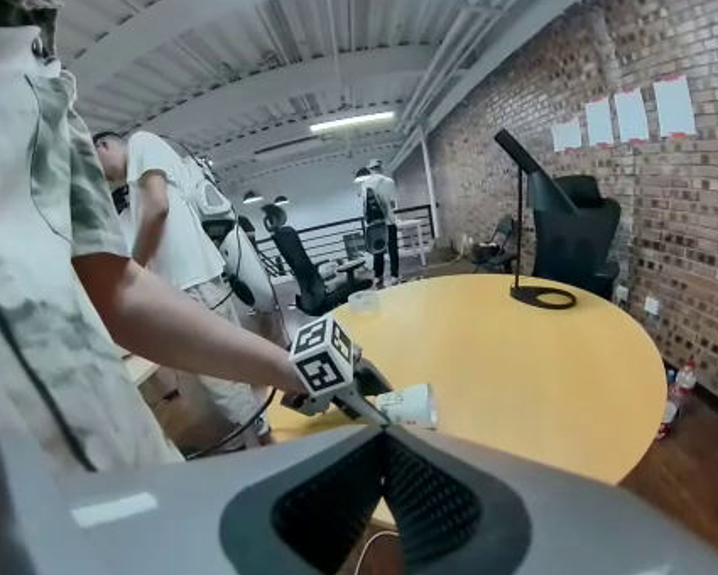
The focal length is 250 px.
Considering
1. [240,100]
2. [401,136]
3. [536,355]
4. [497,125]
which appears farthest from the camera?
[401,136]

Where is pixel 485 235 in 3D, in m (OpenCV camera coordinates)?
(1.585, -0.670, 2.966)

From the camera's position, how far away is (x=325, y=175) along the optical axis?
466.9cm

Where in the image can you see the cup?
[407, 406]

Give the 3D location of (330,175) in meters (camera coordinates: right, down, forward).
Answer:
(-0.569, -2.121, 4.678)

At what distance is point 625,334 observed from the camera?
15.74 inches

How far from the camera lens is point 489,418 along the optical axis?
1.131 feet

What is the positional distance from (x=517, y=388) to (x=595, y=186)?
4.112 ft

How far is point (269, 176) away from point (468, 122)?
3.593 meters

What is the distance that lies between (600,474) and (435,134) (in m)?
4.665

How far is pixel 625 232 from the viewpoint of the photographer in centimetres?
105.0

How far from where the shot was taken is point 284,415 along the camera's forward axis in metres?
0.464

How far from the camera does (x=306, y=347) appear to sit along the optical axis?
1.043ft

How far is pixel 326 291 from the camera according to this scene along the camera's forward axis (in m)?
1.822

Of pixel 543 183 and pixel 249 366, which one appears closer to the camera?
pixel 249 366

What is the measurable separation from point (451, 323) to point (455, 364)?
0.620 feet

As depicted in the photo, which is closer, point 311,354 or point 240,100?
point 311,354

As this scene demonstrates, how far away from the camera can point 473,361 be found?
0.493m
